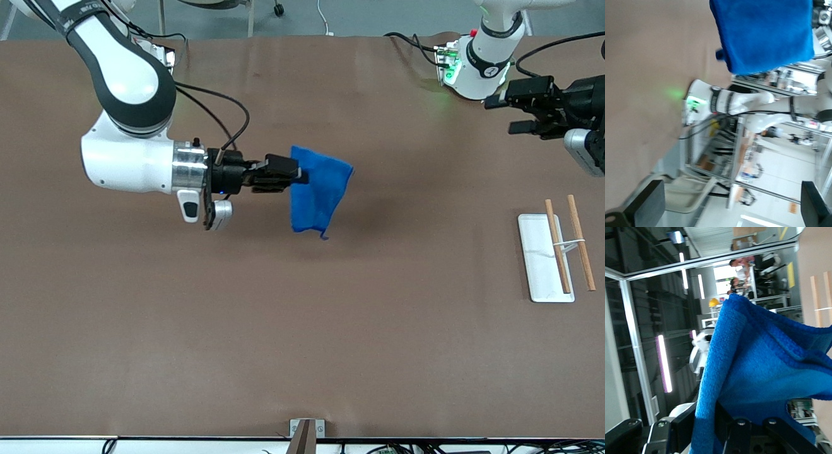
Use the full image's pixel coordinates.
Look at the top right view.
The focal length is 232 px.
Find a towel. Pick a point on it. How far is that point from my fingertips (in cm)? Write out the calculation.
Where the fingertips would meet: at (732, 194), depth ≈ 16.4 cm
Towel: at (760, 12), depth ≈ 22.8 cm
Forward = object depth - fingertip depth = 22.8 - 16.4 = 6.4 cm
Right of the fingertips ≈ 2.4 cm
Down from the fingertips ≈ -15.7 cm
Total distance = sqrt(forward^2 + right^2 + down^2) = sqrt(6.4^2 + 2.4^2 + (-15.7)^2) = 17.1 cm
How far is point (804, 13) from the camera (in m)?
0.23
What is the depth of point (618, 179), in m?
0.74
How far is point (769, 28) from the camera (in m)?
0.23
